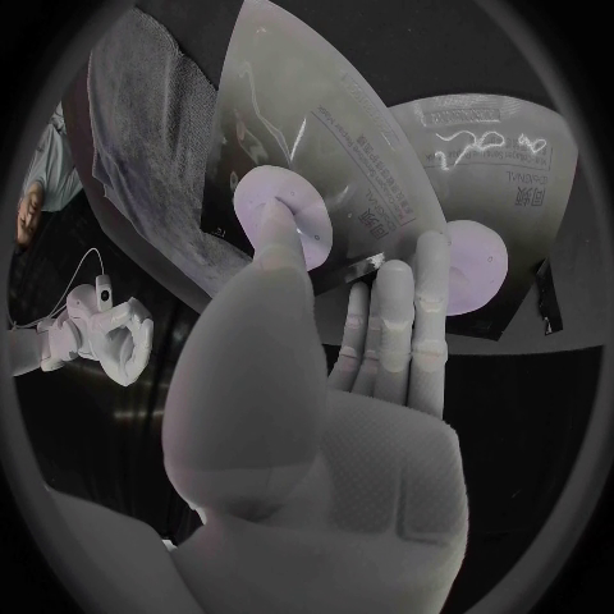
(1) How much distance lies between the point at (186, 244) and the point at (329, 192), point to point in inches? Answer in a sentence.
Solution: Measured in 3D, the distance from the point at (186, 244) to the point at (329, 192) is 8.6 inches.
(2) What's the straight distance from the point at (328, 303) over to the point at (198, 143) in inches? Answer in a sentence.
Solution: From the point at (328, 303) to the point at (198, 143) it is 6.9 inches.
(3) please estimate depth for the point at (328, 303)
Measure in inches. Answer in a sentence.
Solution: As far as I can tell, the point at (328, 303) is 8.0 inches from the camera.
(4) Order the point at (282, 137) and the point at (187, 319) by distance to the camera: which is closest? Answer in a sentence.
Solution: Of the point at (282, 137) and the point at (187, 319), the lower depth value goes to the point at (282, 137).
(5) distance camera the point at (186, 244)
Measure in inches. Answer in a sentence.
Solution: Looking through the camera, the point at (186, 244) is about 8.0 inches away.
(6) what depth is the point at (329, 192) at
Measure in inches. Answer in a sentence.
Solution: Along the camera's viewing axis, the point at (329, 192) is 3.7 inches out.
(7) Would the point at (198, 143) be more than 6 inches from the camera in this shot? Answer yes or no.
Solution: No
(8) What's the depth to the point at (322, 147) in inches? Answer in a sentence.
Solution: The range from the camera to the point at (322, 147) is 2.9 inches.
